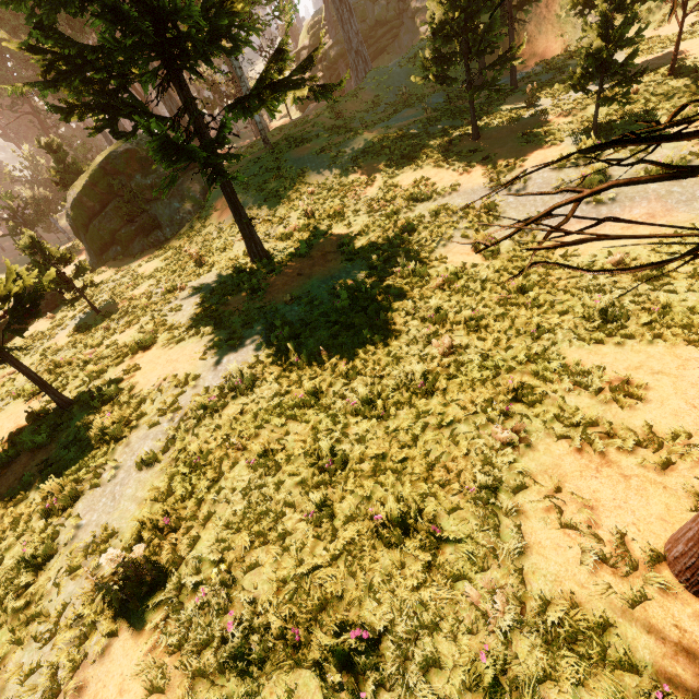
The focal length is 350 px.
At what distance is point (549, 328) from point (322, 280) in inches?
257

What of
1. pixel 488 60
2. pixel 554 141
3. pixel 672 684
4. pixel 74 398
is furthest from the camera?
pixel 488 60

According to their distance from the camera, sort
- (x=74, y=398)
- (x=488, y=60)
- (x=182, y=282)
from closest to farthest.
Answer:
(x=74, y=398), (x=182, y=282), (x=488, y=60)

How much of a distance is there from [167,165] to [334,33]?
1539 inches

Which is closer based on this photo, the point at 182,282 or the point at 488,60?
the point at 182,282

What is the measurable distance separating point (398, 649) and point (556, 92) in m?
19.7

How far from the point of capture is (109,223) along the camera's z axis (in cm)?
1925

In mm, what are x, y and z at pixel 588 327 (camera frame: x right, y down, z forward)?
(4689, -440, 6867)

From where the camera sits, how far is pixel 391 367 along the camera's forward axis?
7215 mm

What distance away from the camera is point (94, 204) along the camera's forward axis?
1892 centimetres

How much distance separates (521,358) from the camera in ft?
21.5

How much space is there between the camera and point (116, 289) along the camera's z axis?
16.5 metres

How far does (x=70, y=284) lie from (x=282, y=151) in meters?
12.9

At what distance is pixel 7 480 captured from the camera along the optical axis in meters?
7.28

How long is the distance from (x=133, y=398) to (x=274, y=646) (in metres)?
6.47

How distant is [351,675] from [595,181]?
468 inches

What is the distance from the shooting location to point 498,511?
449 cm

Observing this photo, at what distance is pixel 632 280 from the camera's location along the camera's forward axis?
7.48m

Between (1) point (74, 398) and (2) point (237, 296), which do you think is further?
(2) point (237, 296)

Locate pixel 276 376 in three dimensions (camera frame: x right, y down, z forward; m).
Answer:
(-1.60, 0.59, 7.68)

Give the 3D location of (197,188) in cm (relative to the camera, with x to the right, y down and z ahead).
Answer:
(-888, -939, 2038)

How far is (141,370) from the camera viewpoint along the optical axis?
9.20 m

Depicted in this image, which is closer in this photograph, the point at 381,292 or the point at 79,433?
the point at 79,433
